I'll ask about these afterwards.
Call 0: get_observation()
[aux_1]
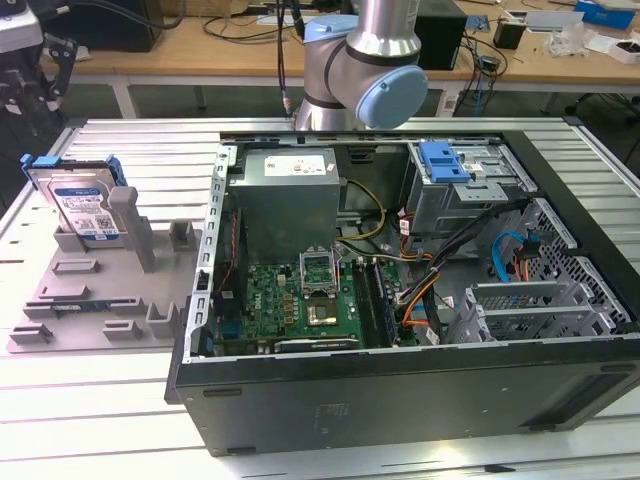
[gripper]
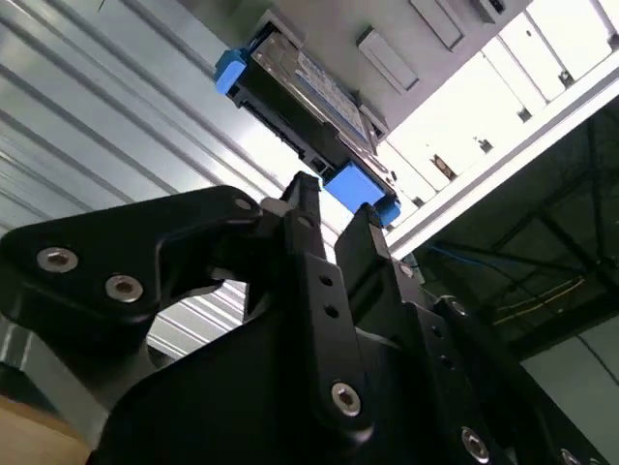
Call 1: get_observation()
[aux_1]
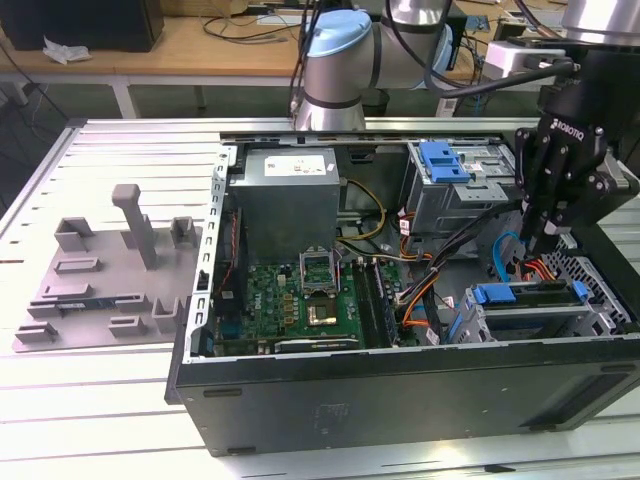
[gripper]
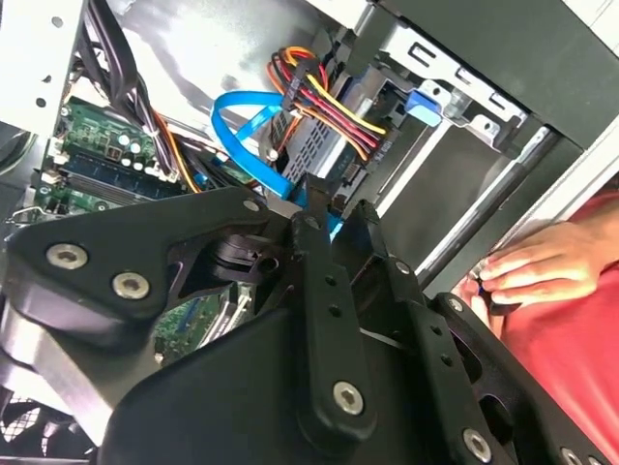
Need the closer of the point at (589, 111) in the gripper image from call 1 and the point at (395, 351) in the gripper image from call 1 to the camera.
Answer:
The nearer one is the point at (395, 351) in the gripper image from call 1.
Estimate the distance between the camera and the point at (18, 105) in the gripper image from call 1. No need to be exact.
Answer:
The camera is 141 mm from the point at (18, 105) in the gripper image from call 1.
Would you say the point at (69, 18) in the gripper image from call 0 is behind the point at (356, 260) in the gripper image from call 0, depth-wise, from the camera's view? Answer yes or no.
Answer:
Yes
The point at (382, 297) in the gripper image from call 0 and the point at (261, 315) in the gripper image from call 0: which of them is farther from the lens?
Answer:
The point at (382, 297) in the gripper image from call 0 is further away.
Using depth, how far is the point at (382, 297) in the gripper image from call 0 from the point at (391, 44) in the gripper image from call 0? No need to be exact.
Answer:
About 248 mm, straight-line.
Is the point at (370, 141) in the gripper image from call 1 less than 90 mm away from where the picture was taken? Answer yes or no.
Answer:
No
